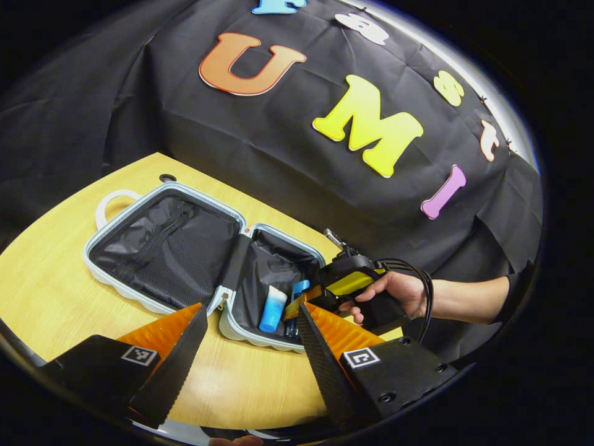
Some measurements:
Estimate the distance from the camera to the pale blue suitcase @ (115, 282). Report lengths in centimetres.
16.0cm
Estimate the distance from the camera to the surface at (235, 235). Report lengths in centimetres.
41.6cm
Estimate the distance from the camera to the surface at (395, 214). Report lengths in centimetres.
76.0cm
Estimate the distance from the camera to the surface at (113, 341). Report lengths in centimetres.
4.6cm
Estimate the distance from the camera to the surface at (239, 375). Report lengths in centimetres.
21.8cm
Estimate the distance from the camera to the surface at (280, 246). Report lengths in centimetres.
50.3cm
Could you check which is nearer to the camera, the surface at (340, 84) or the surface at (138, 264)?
the surface at (138, 264)
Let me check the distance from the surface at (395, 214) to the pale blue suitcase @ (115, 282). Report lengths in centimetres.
88.7cm
